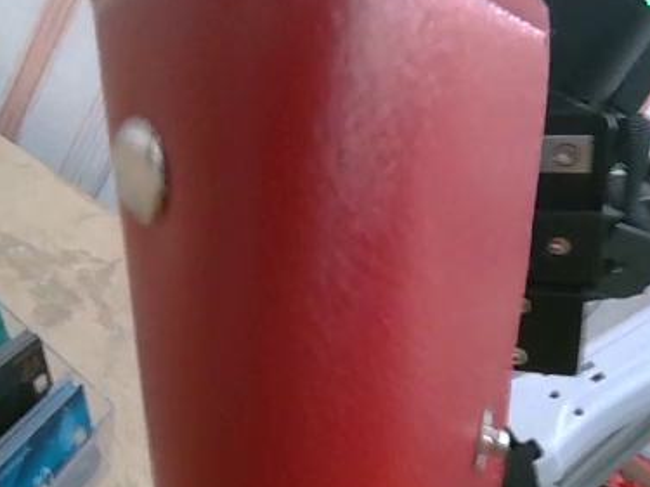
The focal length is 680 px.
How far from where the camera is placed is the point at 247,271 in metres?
0.054

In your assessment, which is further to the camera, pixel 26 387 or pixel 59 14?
pixel 59 14

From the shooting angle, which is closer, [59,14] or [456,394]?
[456,394]

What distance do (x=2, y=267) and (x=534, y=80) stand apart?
1.686 feet

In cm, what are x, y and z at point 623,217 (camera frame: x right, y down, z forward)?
(11.5, -1.0, 26.1)

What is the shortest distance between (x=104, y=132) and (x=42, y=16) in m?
0.129

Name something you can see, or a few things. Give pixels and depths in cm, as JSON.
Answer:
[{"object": "metal snap stud", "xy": [137, 168], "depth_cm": 5.5}]

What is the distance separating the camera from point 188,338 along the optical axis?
0.186 feet

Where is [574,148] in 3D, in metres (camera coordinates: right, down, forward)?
(0.064, -0.024, 0.176)

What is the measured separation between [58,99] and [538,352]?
681mm

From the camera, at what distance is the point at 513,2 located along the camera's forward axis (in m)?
0.071

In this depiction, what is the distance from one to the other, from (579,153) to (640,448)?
0.669 meters

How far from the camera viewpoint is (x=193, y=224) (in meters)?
0.054

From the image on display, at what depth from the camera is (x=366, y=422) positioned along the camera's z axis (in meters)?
0.059

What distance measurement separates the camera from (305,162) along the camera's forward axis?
0.052 m

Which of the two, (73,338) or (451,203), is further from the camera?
(73,338)

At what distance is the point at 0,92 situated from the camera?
746 mm

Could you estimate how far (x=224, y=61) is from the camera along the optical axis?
51 mm
